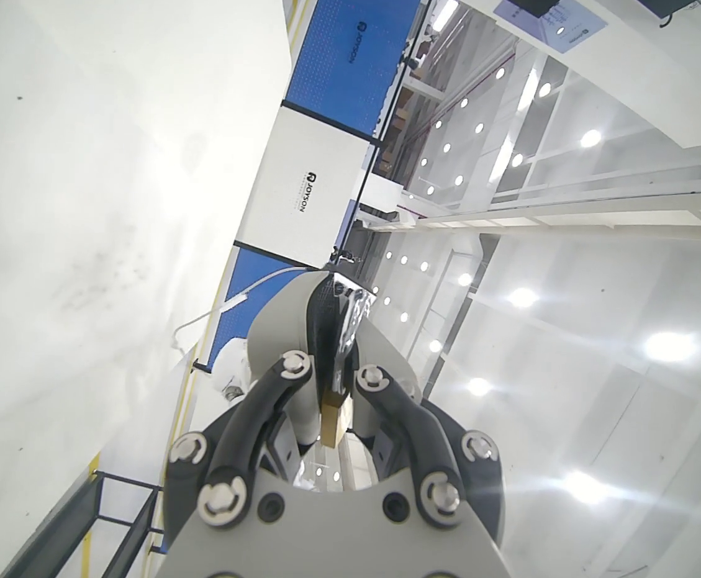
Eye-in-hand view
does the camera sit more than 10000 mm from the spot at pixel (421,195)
nope

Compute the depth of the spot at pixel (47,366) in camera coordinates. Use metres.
approximately 0.19 m

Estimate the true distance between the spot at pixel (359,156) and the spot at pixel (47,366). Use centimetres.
approximately 302 cm

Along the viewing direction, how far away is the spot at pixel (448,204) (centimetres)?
approximately 585 cm

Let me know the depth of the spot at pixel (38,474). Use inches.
approximately 8 in

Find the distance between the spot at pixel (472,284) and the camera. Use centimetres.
approximately 532 cm

